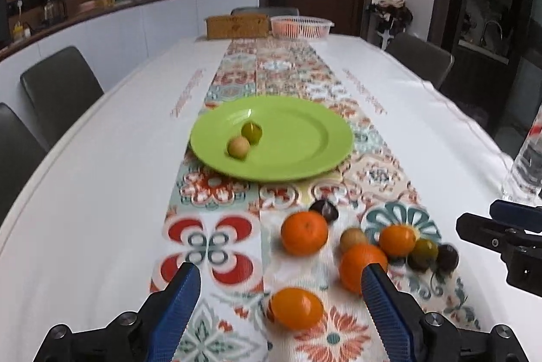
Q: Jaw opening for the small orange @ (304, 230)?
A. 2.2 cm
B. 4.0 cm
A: B.
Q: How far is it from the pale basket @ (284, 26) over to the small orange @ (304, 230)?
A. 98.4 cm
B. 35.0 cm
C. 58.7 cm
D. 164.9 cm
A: A.
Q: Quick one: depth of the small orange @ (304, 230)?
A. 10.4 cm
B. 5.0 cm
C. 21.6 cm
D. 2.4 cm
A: C.
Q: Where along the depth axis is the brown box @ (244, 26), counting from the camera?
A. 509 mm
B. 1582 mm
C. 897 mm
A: C.
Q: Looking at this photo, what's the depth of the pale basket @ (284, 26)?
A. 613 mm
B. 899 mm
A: B.
